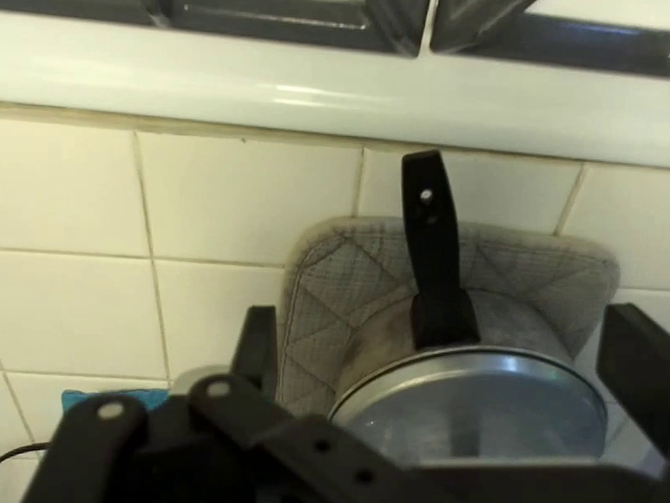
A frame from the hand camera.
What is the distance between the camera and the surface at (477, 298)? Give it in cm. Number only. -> 33.5
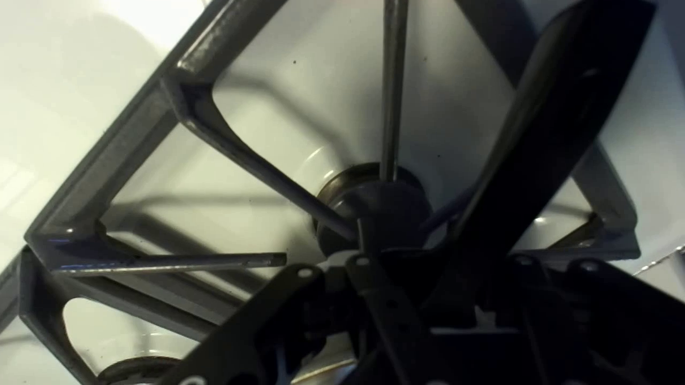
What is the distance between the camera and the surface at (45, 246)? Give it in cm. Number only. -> 18.2
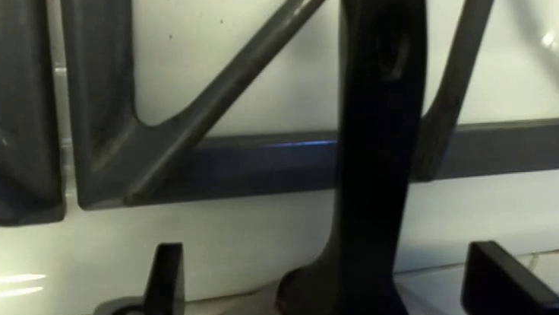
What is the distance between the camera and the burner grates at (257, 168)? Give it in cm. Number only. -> 18.7
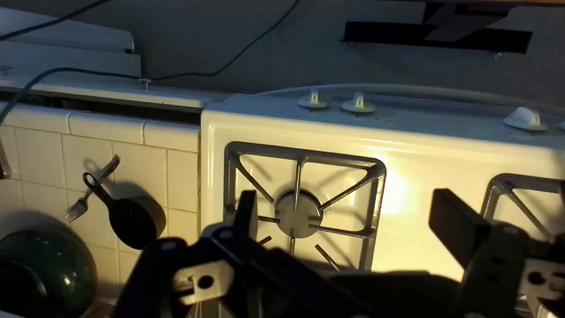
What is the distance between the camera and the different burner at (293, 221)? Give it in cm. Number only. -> 55.0
